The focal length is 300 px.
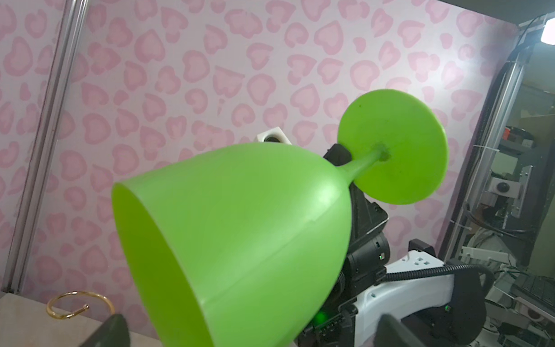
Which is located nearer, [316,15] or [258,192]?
[258,192]

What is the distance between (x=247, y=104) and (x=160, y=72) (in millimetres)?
226

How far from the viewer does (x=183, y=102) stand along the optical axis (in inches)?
28.54

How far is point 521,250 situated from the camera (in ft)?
2.276

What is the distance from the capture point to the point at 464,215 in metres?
0.787

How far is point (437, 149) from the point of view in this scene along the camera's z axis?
20.6 centimetres

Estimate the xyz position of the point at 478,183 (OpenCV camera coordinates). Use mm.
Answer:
(480, 20, 787)

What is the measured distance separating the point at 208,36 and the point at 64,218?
21.94 inches

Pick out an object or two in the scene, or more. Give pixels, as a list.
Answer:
- green bowl (238, 244)

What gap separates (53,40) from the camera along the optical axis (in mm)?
624

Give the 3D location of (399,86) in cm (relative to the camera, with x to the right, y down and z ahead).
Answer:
(30.0, -20.4, 78.0)

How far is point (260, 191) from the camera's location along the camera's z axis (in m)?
0.122

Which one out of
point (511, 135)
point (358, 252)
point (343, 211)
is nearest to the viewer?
point (343, 211)

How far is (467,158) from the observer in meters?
0.808

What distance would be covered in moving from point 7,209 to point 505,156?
1.180 m

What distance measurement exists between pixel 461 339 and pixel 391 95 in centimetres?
38.8

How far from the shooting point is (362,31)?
757mm

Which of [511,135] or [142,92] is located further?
[511,135]
